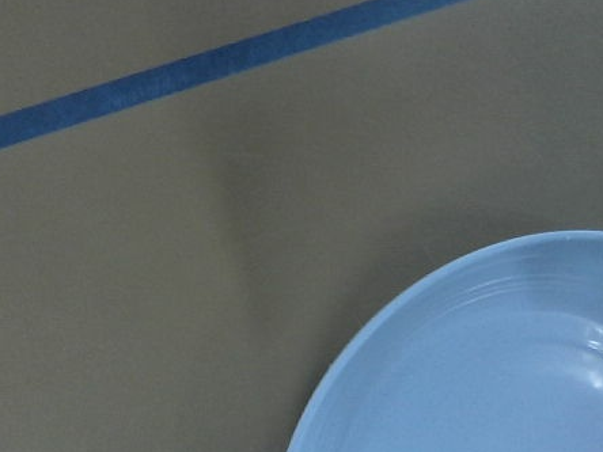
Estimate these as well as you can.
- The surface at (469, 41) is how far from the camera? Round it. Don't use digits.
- twenty-three centimetres
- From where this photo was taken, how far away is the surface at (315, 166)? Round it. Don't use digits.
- twenty-two centimetres
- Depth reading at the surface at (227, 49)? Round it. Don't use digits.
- twenty-one centimetres
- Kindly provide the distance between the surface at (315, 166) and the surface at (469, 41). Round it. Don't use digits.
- seven centimetres
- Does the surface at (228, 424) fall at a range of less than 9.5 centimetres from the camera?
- no
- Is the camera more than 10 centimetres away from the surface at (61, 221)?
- yes
